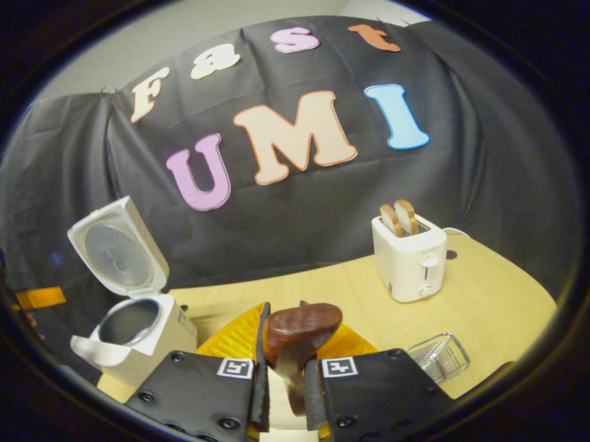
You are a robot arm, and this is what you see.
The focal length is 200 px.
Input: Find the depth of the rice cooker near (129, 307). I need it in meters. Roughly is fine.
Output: 0.31 m
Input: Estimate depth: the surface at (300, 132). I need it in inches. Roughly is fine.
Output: 24 in
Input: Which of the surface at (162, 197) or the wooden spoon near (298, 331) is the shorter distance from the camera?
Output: the wooden spoon near (298, 331)
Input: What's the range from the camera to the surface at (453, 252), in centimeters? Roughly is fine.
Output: 46 cm
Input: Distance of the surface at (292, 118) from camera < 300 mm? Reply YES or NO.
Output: NO
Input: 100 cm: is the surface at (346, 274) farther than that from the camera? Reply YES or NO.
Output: NO
